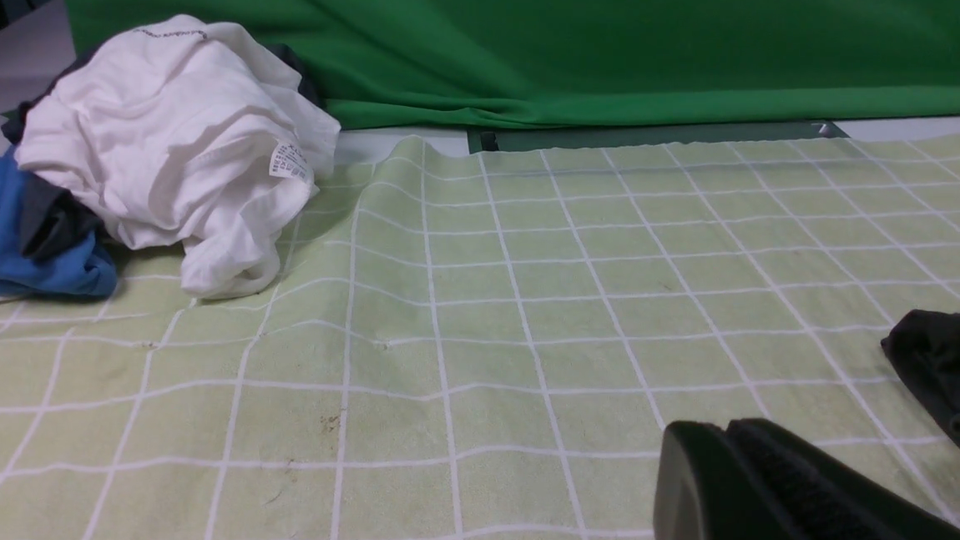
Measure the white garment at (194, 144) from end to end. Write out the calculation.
Real size: about 16.6 cm
Edges: (87, 65), (292, 217)
Size in the image = sqrt((292 - 87)^2 + (217 - 65)^2) = 255 px
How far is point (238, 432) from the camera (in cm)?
32.5
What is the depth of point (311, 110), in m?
0.544
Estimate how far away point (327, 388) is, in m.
0.341
